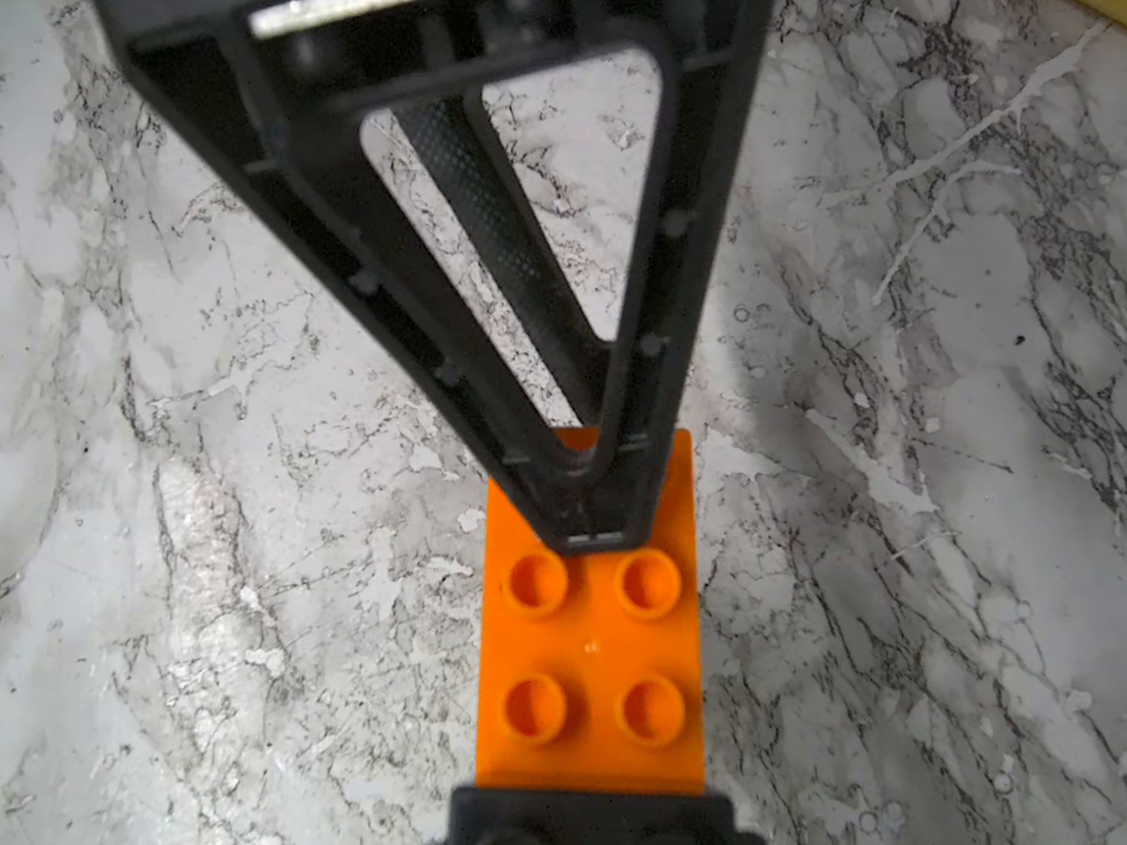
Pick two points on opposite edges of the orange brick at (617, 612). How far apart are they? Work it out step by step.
True span ≈ 3.1 cm
Edges: (482, 612), (698, 612)
Apparent span = 698 - 482 = 216 px
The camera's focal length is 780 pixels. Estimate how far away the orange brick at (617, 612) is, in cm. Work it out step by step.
Depth = focal length * true span / apparent span = 780 * 3.1 / 216 = 11.2 cm
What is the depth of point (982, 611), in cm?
23.4
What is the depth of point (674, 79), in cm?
6.3
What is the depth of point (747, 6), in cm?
5.9
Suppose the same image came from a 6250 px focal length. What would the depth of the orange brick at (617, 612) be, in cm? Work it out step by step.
Depth = focal length * true span / apparent span = 6250 * 3.1 / 216 = 89.7 cm
